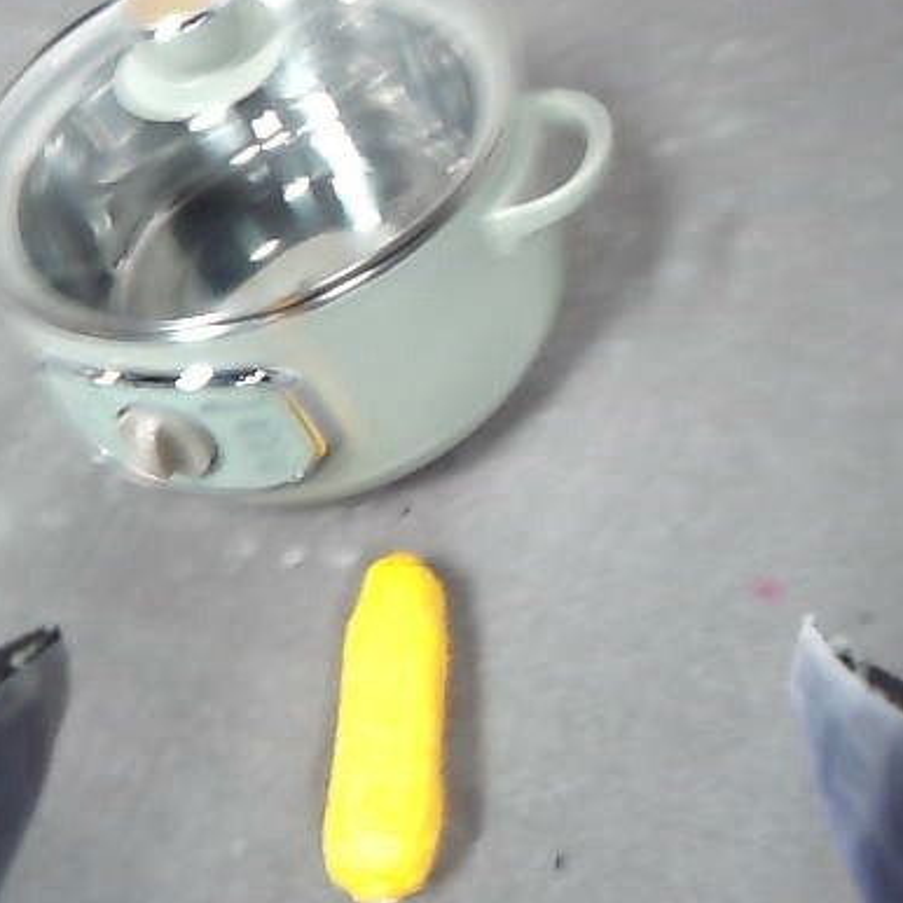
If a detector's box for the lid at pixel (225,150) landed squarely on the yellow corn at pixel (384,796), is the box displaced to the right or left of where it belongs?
right
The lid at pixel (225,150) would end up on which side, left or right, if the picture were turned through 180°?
right
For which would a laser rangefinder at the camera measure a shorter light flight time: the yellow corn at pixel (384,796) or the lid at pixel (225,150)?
the yellow corn
